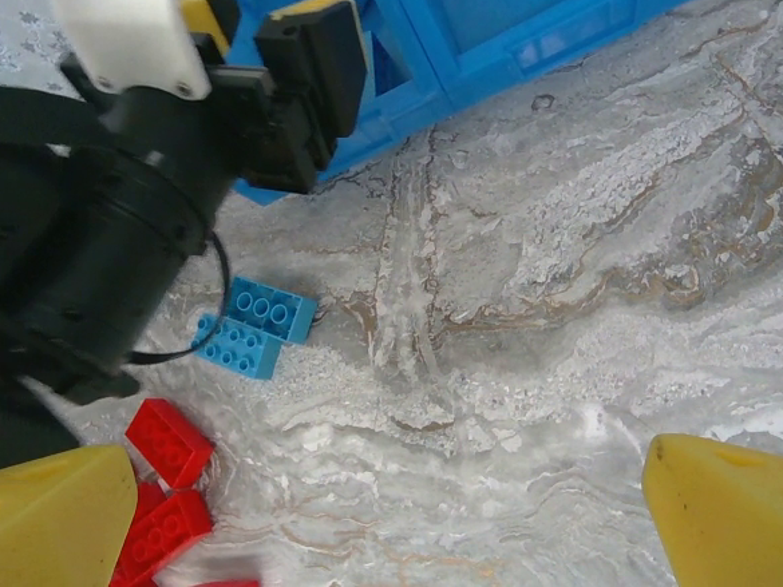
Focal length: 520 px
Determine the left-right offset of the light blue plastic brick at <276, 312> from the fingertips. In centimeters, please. 7.3 centimeters left
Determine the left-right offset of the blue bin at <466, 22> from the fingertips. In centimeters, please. 5.9 centimeters right
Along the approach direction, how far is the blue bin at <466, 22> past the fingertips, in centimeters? around 33.4 centimeters
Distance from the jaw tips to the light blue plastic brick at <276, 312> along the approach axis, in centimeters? around 24.0 centimeters
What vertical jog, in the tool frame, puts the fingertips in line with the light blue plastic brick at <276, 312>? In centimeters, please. 10.8 centimeters down
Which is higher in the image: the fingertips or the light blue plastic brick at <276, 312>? the light blue plastic brick at <276, 312>
